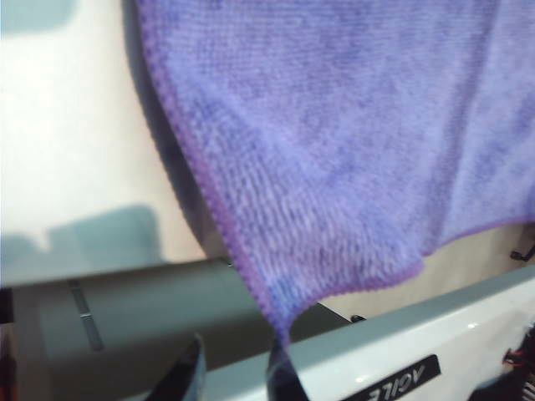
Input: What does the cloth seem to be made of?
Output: It seems to be made of a soft, fuzzy fabric like microfibre.
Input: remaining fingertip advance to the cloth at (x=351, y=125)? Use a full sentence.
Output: Measured along the approach axis, the fingertips are short of the cloth at (x=351, y=125) by 0.063 m.
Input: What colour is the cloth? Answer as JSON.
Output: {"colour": "purple"}
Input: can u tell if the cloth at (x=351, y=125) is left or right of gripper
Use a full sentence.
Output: To reach the cloth at (x=351, y=125), the hand has to go right.
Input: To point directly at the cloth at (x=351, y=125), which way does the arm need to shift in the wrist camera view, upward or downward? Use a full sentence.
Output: In image space, the end effector points at the cloth at (x=351, y=125) after moving up.
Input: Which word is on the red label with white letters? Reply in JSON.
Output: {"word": "AGILE", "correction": "the label is black, not red"}
